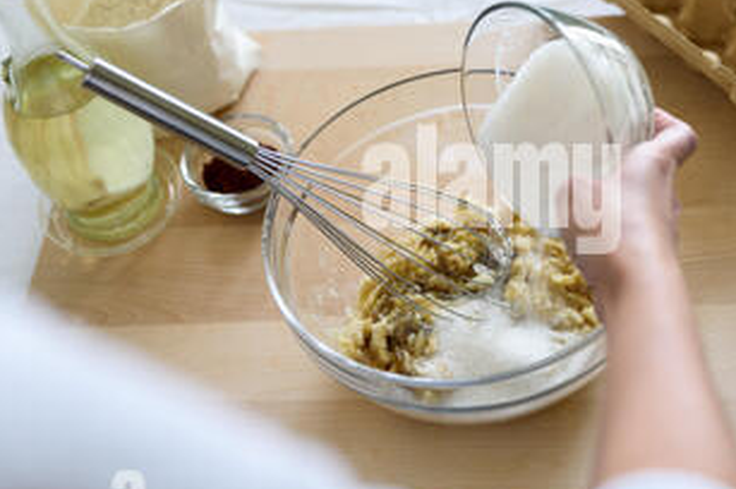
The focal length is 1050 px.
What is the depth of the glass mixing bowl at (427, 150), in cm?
76.7
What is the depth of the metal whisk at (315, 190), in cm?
73.8
